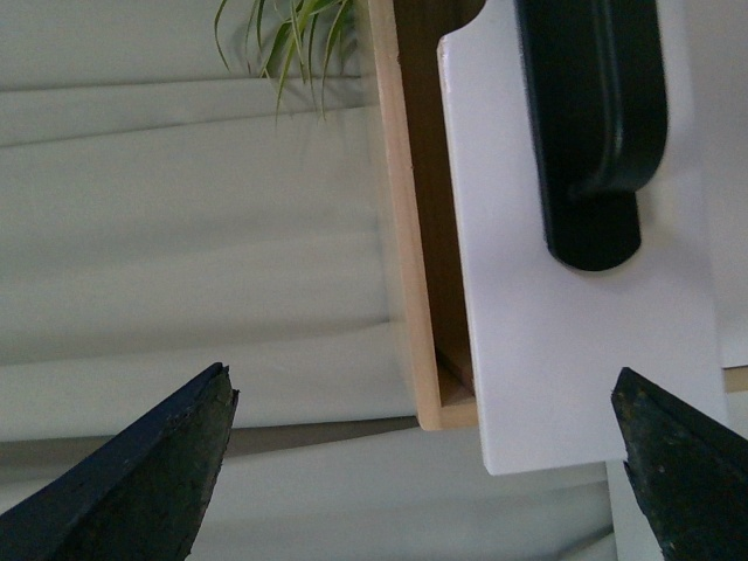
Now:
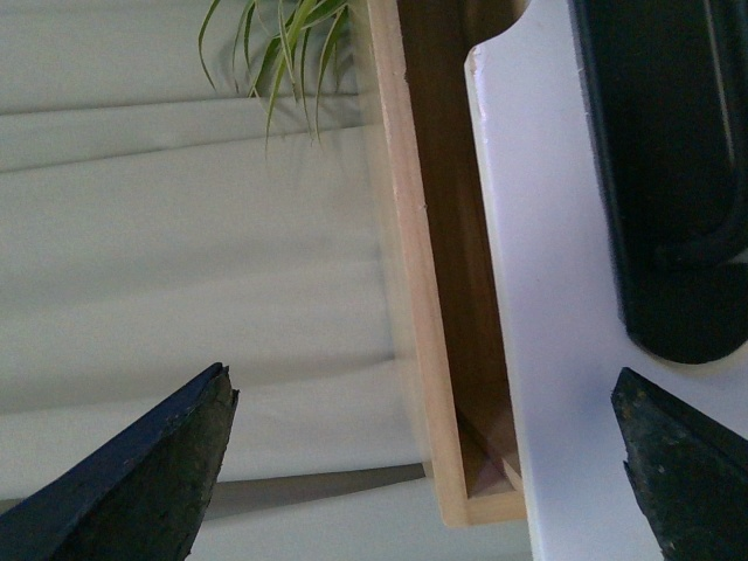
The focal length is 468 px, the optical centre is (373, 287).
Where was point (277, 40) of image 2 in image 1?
[287, 24]
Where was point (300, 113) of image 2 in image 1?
[308, 93]
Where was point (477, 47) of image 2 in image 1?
[445, 37]
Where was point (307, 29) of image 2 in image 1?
[315, 15]
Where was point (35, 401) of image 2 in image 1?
[62, 353]
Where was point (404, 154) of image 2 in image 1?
[396, 124]
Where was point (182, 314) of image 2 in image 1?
[196, 278]
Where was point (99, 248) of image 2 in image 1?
[120, 215]
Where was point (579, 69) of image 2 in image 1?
[520, 55]
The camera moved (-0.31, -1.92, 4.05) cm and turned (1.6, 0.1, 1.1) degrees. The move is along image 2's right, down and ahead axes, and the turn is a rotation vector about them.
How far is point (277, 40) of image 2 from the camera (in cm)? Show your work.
Match in image 1: (287, 24)
Lens distortion: small
Corrected for the turn = (287, 24) rotated by (-1.6, -0.1, -1.1) degrees = (283, 43)
Parallax in x = 283 - 277 = 6 px, too small to triangulate
Depth by eye ≈ 44.0 cm
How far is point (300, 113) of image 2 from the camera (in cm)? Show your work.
Match in image 1: (308, 93)
Lens distortion: small
Corrected for the turn = (308, 93) rotated by (-1.6, -0.1, -1.1) degrees = (304, 109)
Parallax in x = 304 - 300 = 4 px, too small to triangulate
Depth by eye ≈ 44.9 cm
